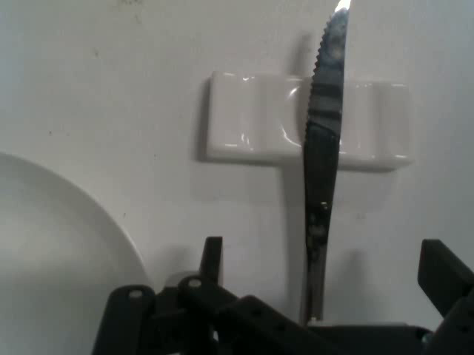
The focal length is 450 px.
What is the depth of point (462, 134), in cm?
25.1
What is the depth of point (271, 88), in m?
0.23
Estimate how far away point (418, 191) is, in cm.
24.7
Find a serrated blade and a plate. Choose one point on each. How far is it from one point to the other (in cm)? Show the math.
Serrated blade: at (324, 106), depth ≈ 22.5 cm
Plate: at (67, 254), depth ≈ 22.0 cm
Gap in the image plane ≈ 14.7 cm
Depth gap = 22.5 − 22.0 = 0.5 cm
Total distance = √(gap in the image plane² + depth gap²) = √(14.7² + 0.5²) = 14.7 cm
